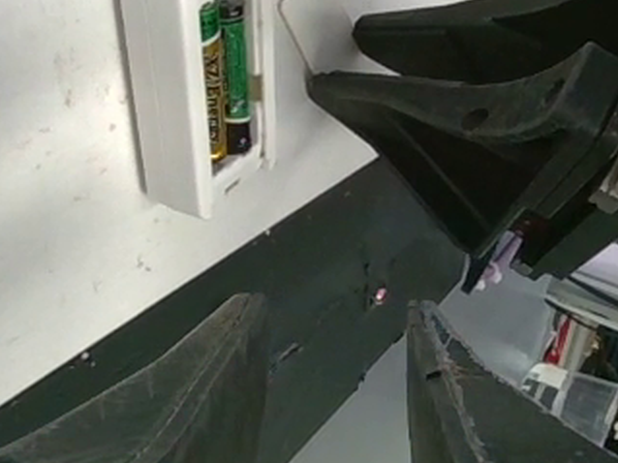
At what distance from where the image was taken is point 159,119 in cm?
20.8

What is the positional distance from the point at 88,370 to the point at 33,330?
29 millimetres

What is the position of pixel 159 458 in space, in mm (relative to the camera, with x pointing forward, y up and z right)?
(79, -21, -14)

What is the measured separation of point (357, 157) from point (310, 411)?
0.400ft

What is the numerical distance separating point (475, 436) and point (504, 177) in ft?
0.566

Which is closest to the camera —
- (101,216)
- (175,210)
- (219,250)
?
(101,216)

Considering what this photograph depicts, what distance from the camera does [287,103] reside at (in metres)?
0.281

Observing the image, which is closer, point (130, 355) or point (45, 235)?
point (45, 235)

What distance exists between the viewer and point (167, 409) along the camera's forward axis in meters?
0.093

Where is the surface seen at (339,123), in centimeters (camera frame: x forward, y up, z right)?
(28.9, 3.7, 1.1)

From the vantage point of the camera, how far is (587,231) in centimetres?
21.9

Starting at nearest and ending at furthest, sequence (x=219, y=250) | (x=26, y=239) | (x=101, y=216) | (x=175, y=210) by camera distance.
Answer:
(x=26, y=239) → (x=101, y=216) → (x=175, y=210) → (x=219, y=250)

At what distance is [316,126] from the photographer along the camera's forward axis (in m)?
0.302

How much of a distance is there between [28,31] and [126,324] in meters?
0.096

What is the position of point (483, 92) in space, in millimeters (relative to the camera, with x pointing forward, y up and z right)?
(225, 38, 48)

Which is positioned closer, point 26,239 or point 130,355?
point 26,239

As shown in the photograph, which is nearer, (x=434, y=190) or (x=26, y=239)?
(x=26, y=239)

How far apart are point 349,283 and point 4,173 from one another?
21.1 cm

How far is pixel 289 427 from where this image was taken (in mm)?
370

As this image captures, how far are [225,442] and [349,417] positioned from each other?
339 millimetres

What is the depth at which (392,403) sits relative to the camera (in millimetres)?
500

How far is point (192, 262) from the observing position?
26.4cm

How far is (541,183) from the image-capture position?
0.215m
